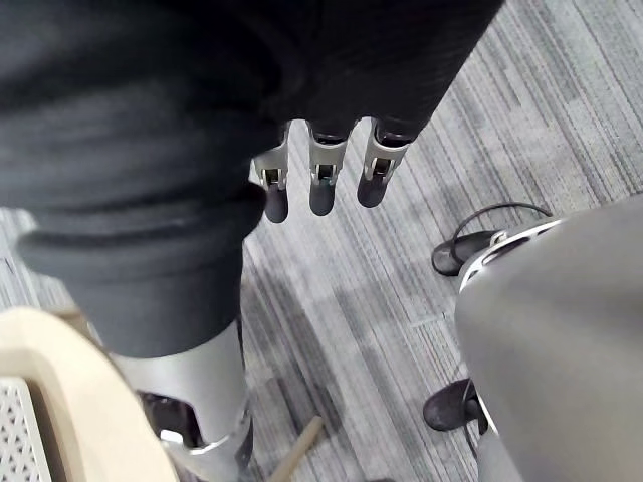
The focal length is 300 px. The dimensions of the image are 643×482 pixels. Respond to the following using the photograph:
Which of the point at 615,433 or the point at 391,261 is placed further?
the point at 391,261

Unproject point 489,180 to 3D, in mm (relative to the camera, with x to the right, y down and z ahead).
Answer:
(308, -126, 528)

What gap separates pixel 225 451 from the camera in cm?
7.9

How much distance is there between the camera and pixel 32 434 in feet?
0.878

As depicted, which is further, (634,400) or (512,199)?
(512,199)

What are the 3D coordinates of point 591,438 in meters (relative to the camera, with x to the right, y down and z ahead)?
(0.086, 0.057, 0.091)

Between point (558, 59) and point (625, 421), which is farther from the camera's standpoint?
point (558, 59)

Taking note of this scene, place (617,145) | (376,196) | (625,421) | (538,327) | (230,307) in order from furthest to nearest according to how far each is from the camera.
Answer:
(617,145)
(376,196)
(538,327)
(625,421)
(230,307)

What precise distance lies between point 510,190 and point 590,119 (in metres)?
0.158

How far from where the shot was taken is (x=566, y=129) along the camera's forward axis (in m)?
0.495

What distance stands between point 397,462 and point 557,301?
601 millimetres

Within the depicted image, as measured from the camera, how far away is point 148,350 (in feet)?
0.190

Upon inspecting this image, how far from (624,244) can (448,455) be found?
585mm

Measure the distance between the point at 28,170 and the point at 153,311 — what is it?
0.088ft

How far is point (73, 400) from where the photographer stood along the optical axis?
0.904ft

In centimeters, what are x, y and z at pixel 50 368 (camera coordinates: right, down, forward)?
(-24.2, 10.7, 28.1)

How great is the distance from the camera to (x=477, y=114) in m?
0.534

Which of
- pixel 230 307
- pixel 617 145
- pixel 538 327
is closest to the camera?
pixel 230 307

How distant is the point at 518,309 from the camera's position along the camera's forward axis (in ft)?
0.455

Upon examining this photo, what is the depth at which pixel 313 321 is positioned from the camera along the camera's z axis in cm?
63.5

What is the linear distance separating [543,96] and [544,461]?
1.981ft

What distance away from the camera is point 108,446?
0.266 m

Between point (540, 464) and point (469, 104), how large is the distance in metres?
0.584
